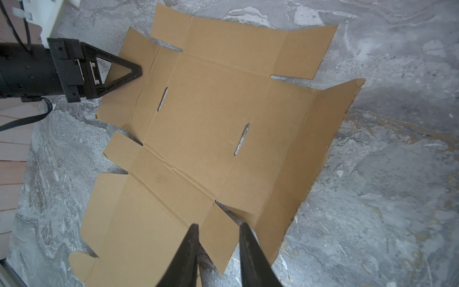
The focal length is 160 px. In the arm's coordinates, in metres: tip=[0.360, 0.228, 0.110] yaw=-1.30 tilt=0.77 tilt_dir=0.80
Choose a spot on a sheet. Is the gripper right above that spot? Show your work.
Sheet: pixel (205, 100)
Going straight down, the gripper lands at: (254, 202)
Error right in the image ≈ -0.061 m
Error up in the image ≈ 0.124 m
Image right, in the arm's axes = (cos(yaw), sin(yaw)) = (cos(-1.30), sin(-1.30)) = (0.267, -0.964)
Image up, in the arm's axes = (-sin(yaw), cos(yaw)) = (0.964, 0.267)
Move = error right · image right + error up · image up = -0.061 · (0.267, -0.964) + 0.124 · (0.964, 0.267) = (0.103, 0.092) m
New position = tip + move = (0.360, 0.228) + (0.103, 0.092) = (0.463, 0.320) m
Length of the move = √(0.103² + 0.092²) = 0.138 m
Lined up (within 0.02 m)? 0.138 ≥ 0.02, so no
